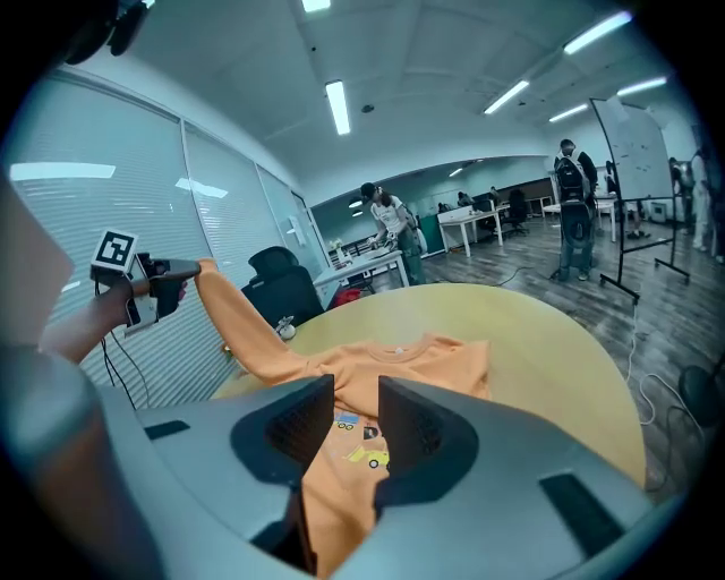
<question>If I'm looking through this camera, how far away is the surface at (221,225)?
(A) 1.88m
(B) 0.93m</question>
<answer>(B)</answer>
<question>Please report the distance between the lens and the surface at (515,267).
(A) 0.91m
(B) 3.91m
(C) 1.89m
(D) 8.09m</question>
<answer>(C)</answer>
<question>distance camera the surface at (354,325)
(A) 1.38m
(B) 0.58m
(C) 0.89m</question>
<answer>(B)</answer>
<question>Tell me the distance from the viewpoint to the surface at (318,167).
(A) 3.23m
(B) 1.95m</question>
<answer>(A)</answer>
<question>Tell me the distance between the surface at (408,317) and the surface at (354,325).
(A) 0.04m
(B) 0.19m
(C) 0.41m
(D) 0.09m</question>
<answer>(B)</answer>
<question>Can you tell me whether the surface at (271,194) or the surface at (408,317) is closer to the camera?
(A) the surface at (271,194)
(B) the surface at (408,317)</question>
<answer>(B)</answer>
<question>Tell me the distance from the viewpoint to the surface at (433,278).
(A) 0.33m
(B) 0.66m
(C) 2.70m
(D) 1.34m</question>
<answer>(C)</answer>
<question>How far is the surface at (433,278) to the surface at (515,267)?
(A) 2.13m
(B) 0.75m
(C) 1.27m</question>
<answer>(C)</answer>
